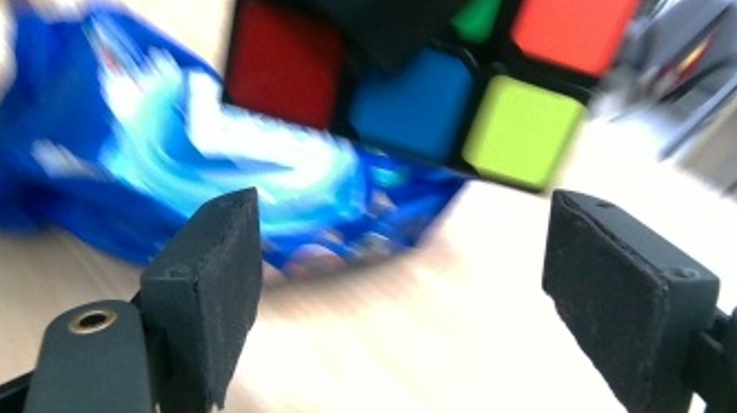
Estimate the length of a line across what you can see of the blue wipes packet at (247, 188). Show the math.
Actual span ≈ 16.4 cm
Edges: (1, 98), (407, 248)
Span in the image = √((407 - 1)² + (248 - 98)²) = 433 px
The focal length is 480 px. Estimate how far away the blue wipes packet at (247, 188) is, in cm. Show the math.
Distance from the camera = focal length × actual span / span in the image = 480 × 16.4 / 433 = 18.2 cm
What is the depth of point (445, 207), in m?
0.221
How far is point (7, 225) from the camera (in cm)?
15.1
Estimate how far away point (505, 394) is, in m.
0.185
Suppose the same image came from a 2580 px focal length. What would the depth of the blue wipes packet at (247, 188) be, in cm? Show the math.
Distance from the camera = focal length × actual span / span in the image = 2580 × 16.4 / 433 = 97.7 cm
